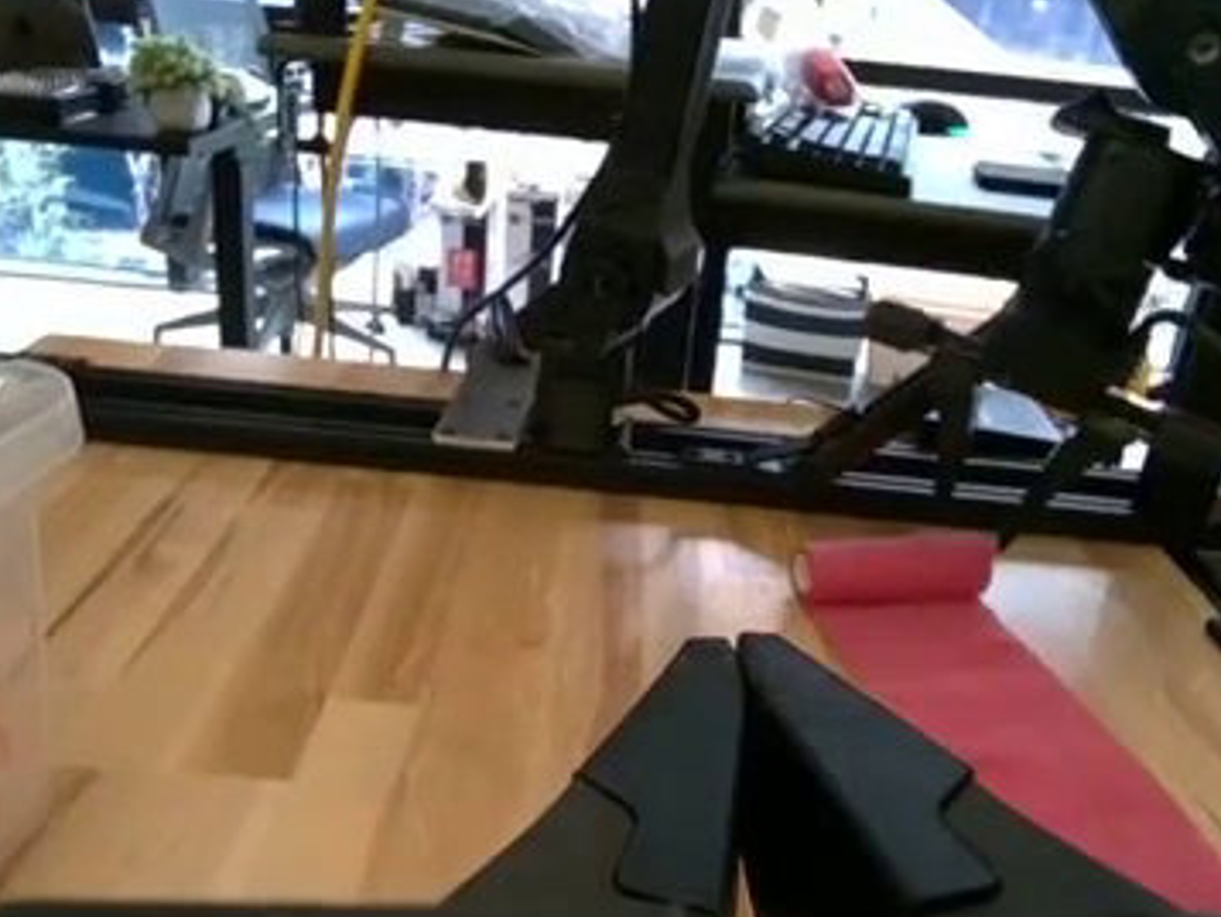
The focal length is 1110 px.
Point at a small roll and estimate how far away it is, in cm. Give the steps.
Position in the image: (925, 566)
Edges: (794, 574), (989, 565)
Size in the image = √((989 - 794)² + (574 - 565)²) = 195 px
Real size ≈ 11.0 cm
Depth = focal length · real size / size in the image = 1110 · 11.0 / 195 = 62.6 cm
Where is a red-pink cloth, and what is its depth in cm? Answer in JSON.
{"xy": [925, 644], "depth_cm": 56.0}
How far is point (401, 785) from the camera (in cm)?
43.3
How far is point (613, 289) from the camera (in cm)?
62.1
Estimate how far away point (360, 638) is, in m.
0.521
